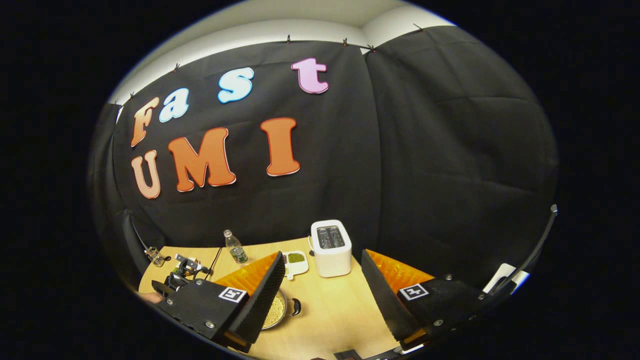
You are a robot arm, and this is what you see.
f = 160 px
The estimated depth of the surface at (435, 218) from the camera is 22.3 in.
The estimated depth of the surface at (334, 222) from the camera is 23.7 in.
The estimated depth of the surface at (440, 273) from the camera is 20.9 in.
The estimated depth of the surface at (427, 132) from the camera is 20.8 in.
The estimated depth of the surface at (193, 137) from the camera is 21.6 in.
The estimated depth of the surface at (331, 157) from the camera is 28.9 in.
